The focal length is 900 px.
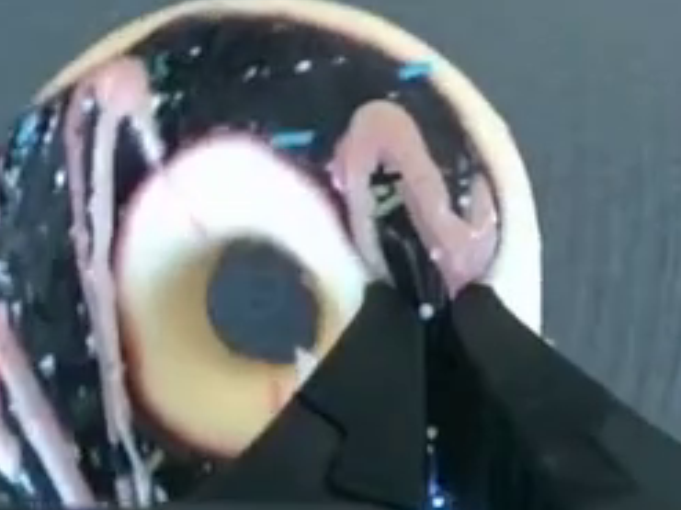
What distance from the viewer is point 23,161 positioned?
0.113 metres

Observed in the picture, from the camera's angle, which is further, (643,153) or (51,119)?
(643,153)

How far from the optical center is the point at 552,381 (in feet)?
0.271

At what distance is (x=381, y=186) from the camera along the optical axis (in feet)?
0.357

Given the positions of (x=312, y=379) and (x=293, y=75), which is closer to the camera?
(x=312, y=379)

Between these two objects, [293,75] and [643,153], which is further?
[643,153]

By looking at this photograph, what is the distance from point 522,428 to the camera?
7.4 cm

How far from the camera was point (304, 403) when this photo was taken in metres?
0.078

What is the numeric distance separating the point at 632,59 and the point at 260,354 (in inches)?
4.01

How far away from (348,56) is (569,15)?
0.252 feet

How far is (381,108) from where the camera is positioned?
0.359 feet

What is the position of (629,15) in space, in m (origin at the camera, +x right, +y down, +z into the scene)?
(0.056, -0.046, 0.171)

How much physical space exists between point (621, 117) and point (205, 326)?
97 millimetres

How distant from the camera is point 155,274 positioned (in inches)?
4.29

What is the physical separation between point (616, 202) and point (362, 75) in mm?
75

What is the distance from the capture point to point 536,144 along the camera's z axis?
6.56 inches

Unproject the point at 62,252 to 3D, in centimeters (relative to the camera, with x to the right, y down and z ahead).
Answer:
(-3.4, 0.0, 11.0)
